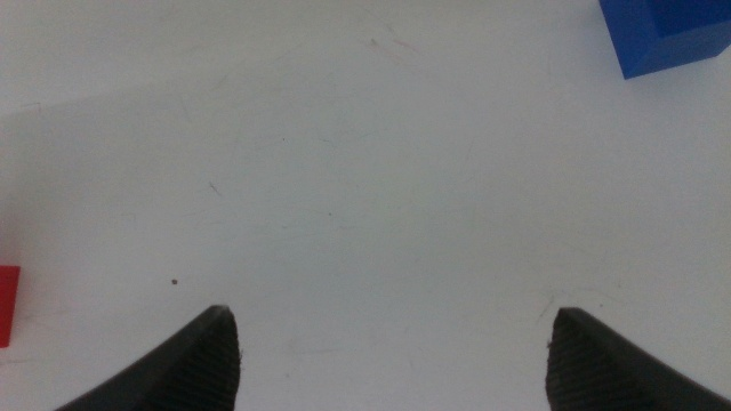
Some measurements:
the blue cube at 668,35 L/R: Right
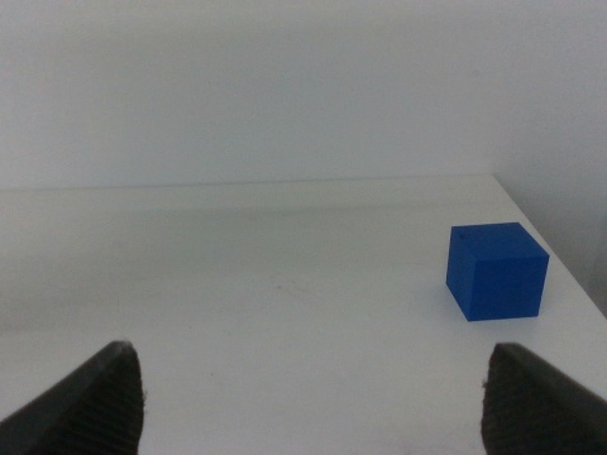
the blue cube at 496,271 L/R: Right
